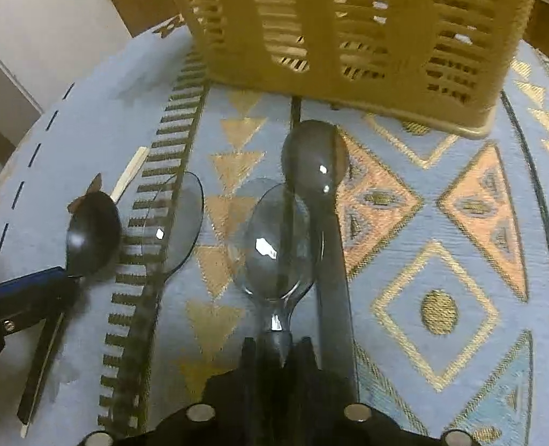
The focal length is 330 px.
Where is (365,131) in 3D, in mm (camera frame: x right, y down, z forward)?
(47, -49, 166)

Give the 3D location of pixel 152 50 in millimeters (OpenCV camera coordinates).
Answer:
(-110, -163, 260)

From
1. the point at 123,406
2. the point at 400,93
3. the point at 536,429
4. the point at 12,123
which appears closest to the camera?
the point at 536,429

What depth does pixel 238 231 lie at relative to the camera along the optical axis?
0.497 feet

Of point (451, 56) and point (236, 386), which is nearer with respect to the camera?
point (236, 386)

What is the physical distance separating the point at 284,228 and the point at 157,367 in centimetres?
8.5

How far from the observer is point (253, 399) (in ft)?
0.258

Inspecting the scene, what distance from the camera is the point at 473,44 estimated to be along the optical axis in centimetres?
10.8

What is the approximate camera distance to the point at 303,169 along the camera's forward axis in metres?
0.160

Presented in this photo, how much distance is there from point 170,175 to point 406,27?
0.143 m

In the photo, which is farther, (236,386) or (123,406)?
(123,406)

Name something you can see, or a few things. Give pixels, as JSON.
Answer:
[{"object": "clear spoon", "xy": [277, 250]}]

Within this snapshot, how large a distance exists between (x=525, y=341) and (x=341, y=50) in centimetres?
15.8

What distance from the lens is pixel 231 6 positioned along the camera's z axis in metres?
0.144

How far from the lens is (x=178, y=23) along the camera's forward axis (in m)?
0.275

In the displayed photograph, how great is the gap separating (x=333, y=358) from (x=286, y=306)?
1.13 inches

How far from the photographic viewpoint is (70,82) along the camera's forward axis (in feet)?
1.592

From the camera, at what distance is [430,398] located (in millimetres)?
104
